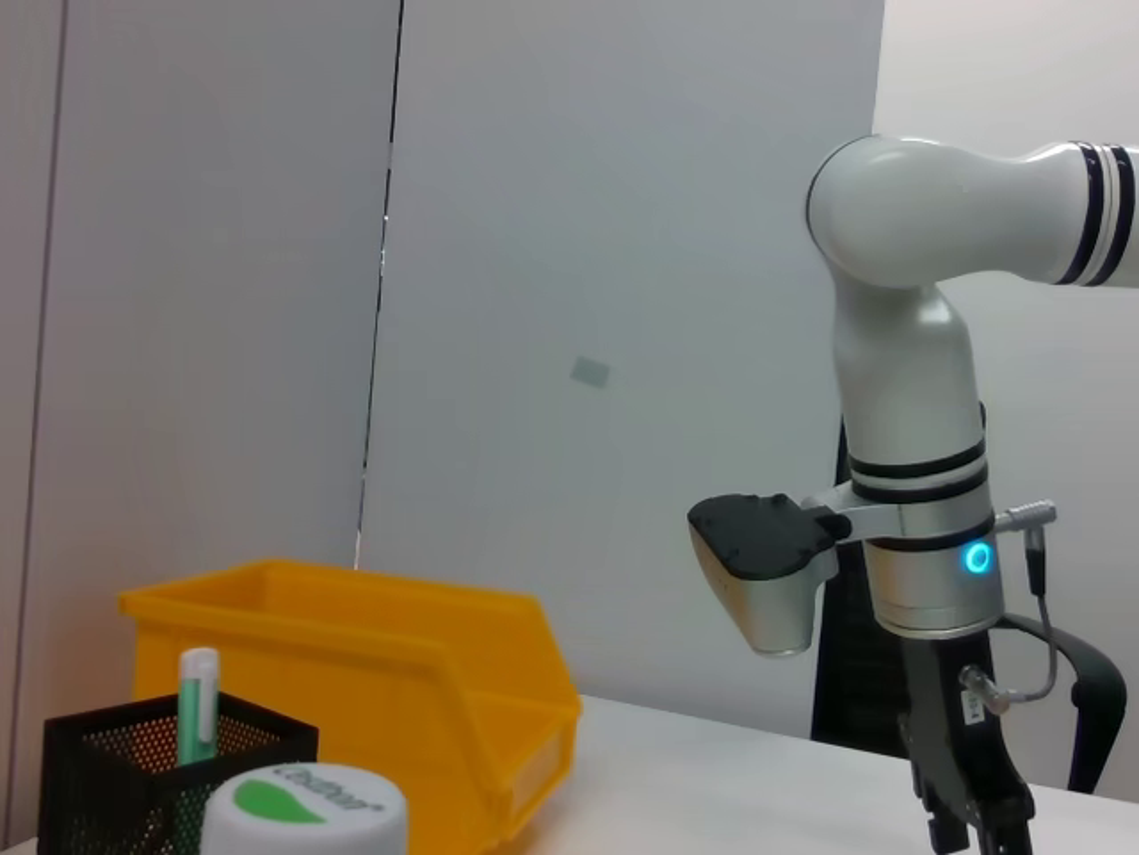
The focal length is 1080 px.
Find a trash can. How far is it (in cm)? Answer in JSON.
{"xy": [358, 661], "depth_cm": 52.4}
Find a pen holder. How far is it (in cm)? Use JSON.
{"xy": [125, 768], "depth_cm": 36.2}
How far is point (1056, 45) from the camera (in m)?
2.344
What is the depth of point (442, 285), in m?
0.933
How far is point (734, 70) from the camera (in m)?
0.861
